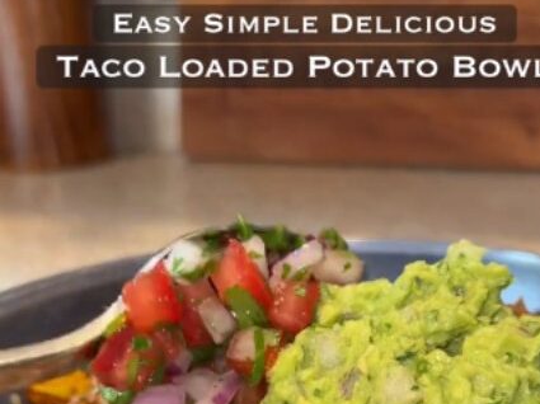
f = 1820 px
From the camera, how far is the diced red onion at x=156, y=403? Round it.
=> 42 cm
How much distance separates the camera from the pico de gallo? Round it.
=> 42 cm
which is deeper the point at x=3, y=304 or the mashed avocado chunk at x=428, y=381
=> The point at x=3, y=304
